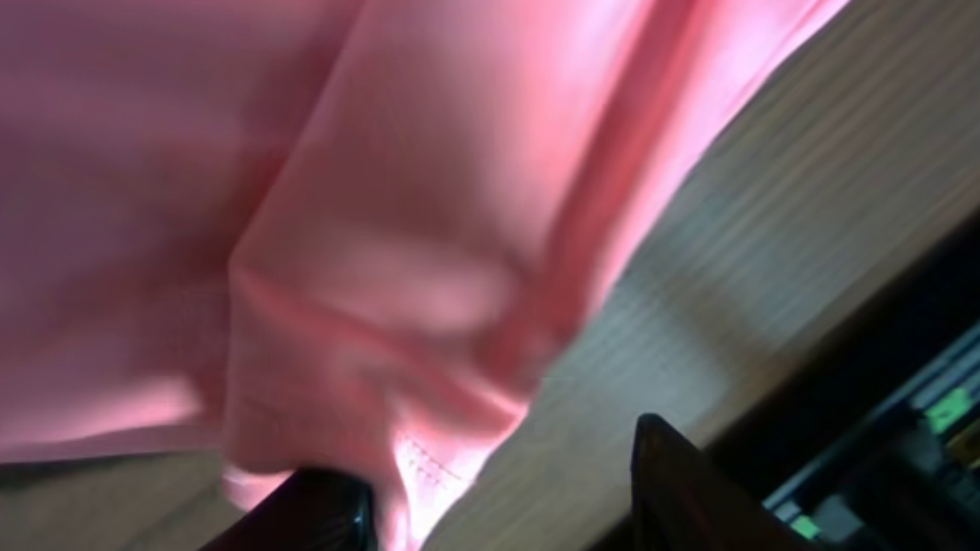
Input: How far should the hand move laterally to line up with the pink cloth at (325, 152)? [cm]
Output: Left by 2.0cm.
